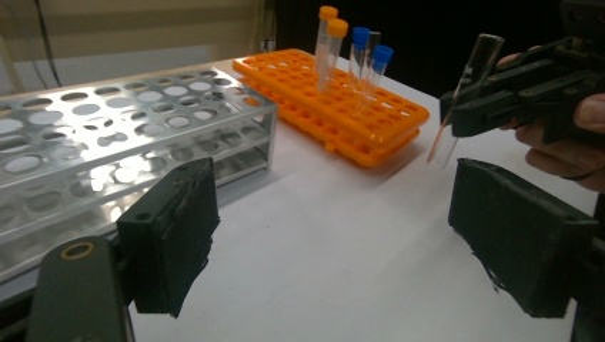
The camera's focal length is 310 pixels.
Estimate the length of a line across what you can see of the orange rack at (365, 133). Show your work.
True size ≈ 24.3 cm
Edges: (235, 63), (406, 143)
Size in the image = √((406 - 235)² + (143 - 63)²) = 189 px
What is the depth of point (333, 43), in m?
0.328
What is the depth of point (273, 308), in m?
0.204
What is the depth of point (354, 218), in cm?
28.2
